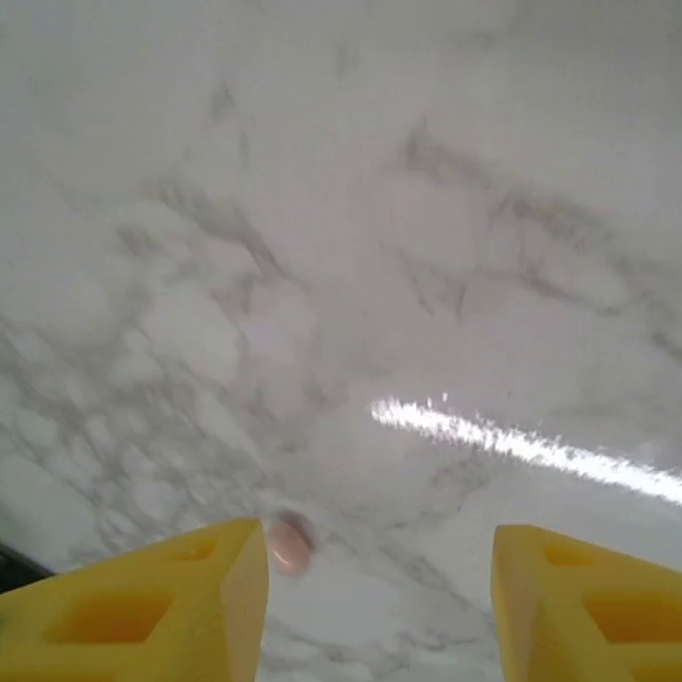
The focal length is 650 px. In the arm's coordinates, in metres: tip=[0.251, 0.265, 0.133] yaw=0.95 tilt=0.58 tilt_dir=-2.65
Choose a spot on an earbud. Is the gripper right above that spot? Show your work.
Earbud: pixel (289, 542)
Spot straight below the gripper: (589, 347)
Gap right in the picture ≈ -0.116 m
Gap up in the picture ≈ -0.101 m
Picture right, in the arm's axes = (cos(yaw), sin(yaw)) = (cos(0.95), sin(0.95)) = (0.582, 0.813)
Picture up, in the arm's axes = (-sin(yaw), cos(yaw)) = (-0.813, 0.582)
Move = gap right × picture right + gap up × picture up = -0.116 × (0.582, 0.813) + (-0.101) × (-0.813, 0.582) = (0.015, -0.153) m
Target = tip + move = (0.251, 0.265) + (0.015, -0.153) = (0.266, 0.112) m
Distance to move = √(0.015² + (-0.153)²) = 0.154 m
Lined up (within 0.02 m)? 0.154 ≥ 0.02, so no
